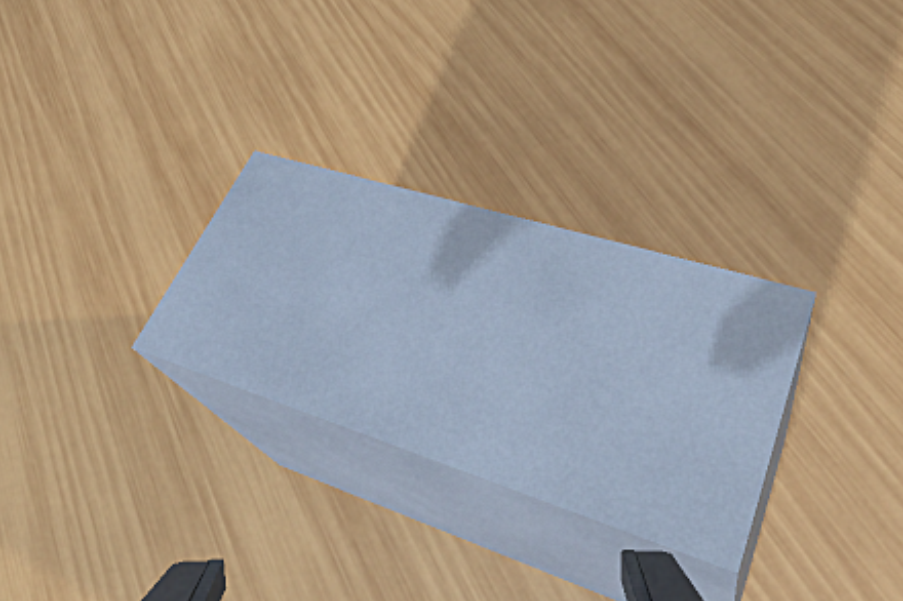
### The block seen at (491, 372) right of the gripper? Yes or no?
Yes.

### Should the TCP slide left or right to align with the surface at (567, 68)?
right

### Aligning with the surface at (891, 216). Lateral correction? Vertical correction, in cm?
right: 13.9, up: 2.3

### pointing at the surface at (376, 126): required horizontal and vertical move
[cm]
left: 2.8, up: 4.4

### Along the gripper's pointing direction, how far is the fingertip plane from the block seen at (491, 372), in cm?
5.3

